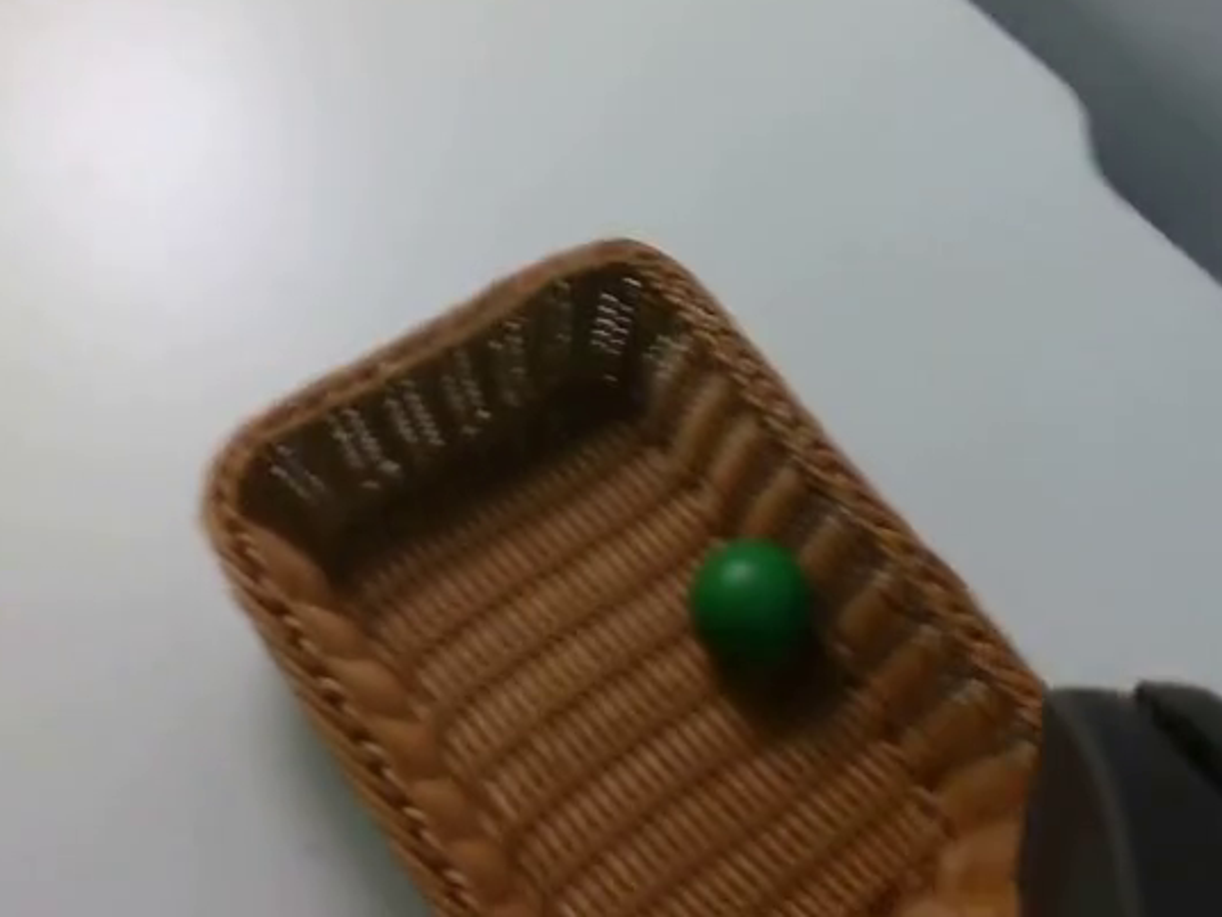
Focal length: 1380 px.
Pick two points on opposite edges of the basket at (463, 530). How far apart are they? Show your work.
Physical size ≈ 20.0 cm
Edges: (388, 830), (881, 501)
Size in pixels = √((881 - 388)² + (830 - 501)²) = 593 px
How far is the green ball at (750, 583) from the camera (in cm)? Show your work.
Physical size ≈ 4.6 cm
Edges: (750, 539), (750, 664)
Size in pixels = 664 - 539 = 125 px
Distance = focal length · physical size / size in pixels = 1380 · 4.6 / 125 = 50.8 cm
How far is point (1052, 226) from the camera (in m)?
0.64
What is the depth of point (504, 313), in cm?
51.4
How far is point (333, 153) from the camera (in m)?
0.62
